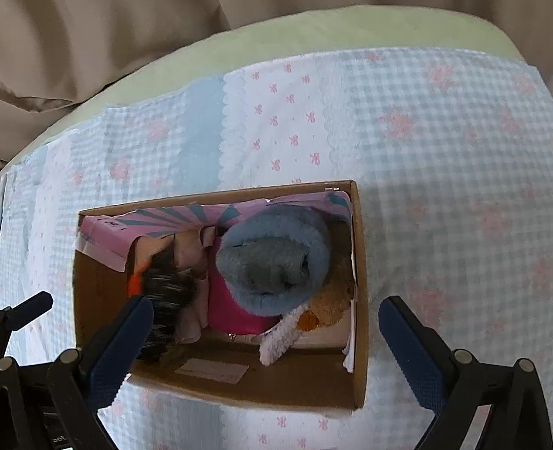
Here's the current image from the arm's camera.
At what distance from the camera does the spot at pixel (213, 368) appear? about 22.6 cm
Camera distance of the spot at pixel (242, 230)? about 20.5 cm
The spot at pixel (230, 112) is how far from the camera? about 35.4 cm
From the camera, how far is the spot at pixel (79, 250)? about 26.3 cm
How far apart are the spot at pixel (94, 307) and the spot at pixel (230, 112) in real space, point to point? about 32.2 cm
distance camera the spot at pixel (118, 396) about 31.1 cm
